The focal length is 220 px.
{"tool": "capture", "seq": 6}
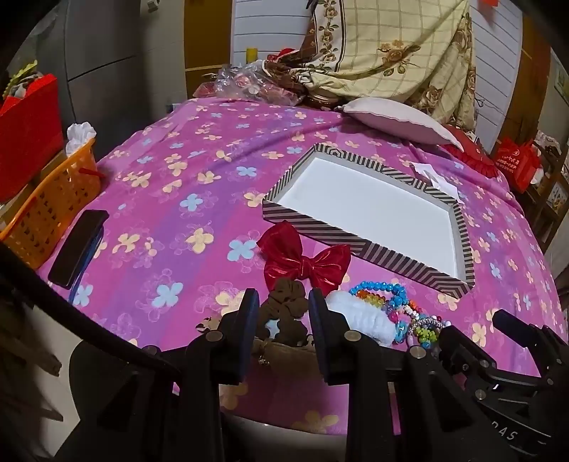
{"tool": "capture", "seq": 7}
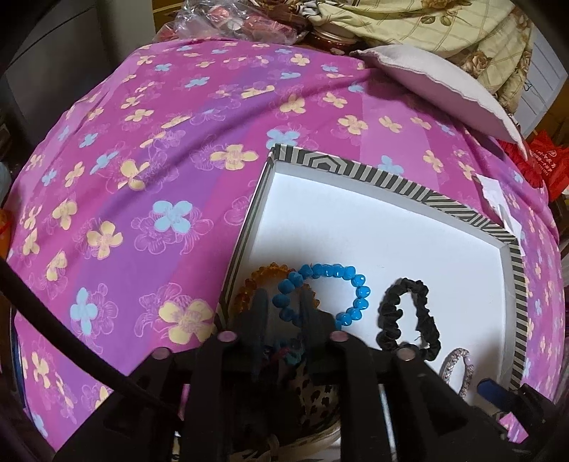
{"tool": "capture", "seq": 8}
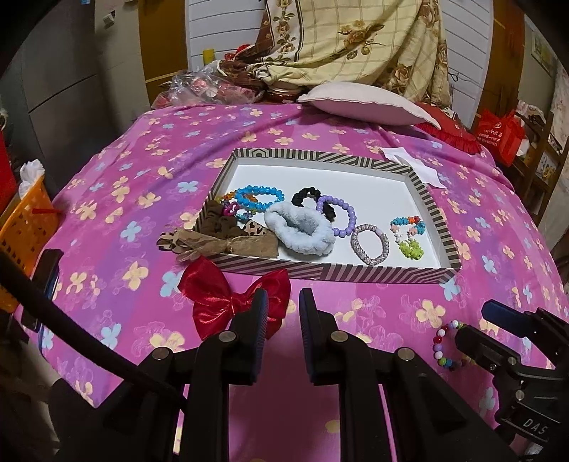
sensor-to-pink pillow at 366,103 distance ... 465 millimetres
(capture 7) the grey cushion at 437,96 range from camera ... 264 millimetres
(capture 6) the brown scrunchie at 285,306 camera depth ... 216 millimetres
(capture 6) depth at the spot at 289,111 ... 672 millimetres
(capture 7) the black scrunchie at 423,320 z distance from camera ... 144 millimetres
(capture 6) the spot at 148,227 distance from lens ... 293 millimetres
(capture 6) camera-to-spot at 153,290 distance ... 229 millimetres
